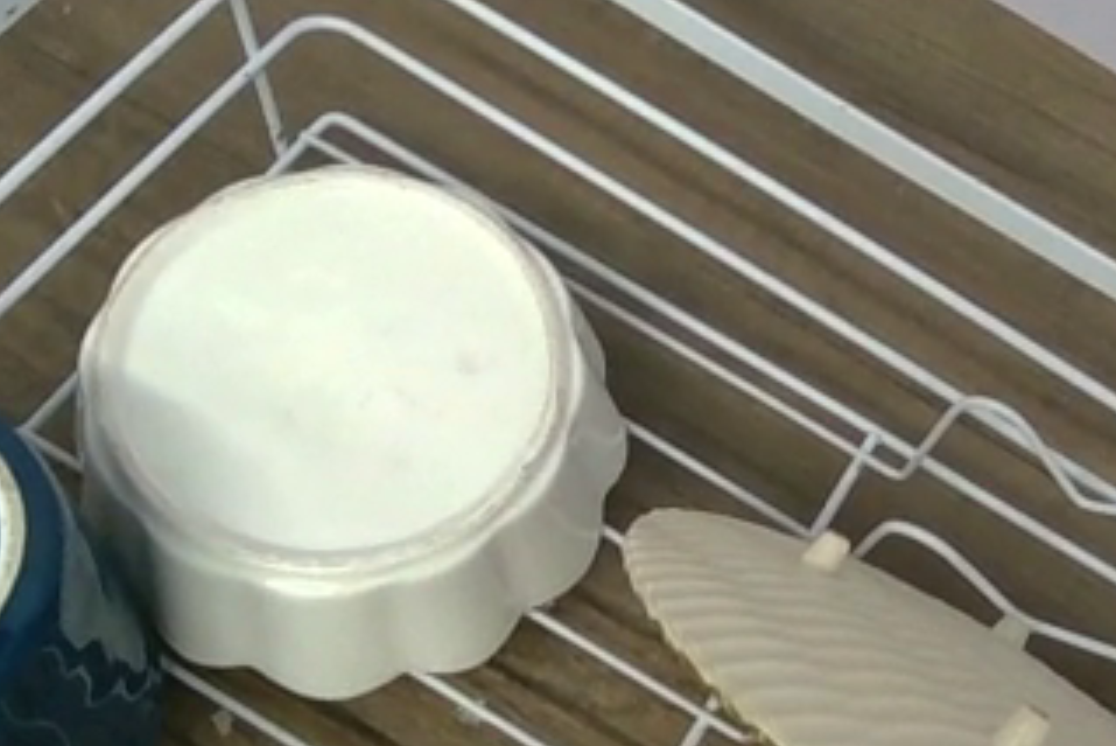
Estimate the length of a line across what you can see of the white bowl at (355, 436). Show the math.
Real span ~ 13.2 cm
Opposite edges: (204, 206), (487, 657)
Apparent span = sqrt((487 - 204)**2 + (657 - 206)**2) = 532 px
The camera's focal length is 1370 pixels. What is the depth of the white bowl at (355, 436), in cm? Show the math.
Distance = focal length * real span / apparent span = 1370 * 13.2 / 532 = 34.0 cm
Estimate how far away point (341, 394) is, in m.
0.325
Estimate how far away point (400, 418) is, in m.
0.325
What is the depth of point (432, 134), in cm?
43.4
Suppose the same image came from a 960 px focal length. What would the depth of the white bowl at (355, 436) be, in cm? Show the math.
Distance = focal length * real span / apparent span = 960 * 13.2 / 532 = 23.8 cm
